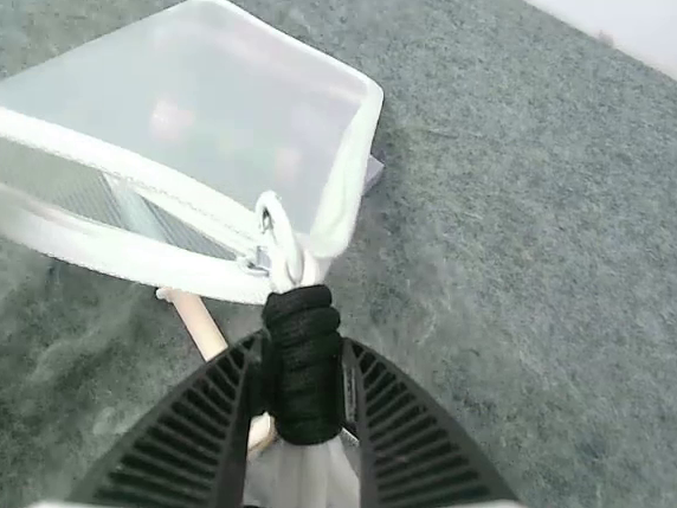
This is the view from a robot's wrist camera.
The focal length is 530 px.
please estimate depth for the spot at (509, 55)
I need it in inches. 14.7 inches
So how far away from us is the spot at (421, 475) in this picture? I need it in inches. 3.4 inches
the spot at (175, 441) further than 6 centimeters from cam yes
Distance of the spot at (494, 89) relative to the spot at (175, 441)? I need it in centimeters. 32.6 centimeters
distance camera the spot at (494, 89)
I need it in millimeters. 355 millimeters
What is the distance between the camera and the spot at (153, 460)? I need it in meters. 0.087 meters
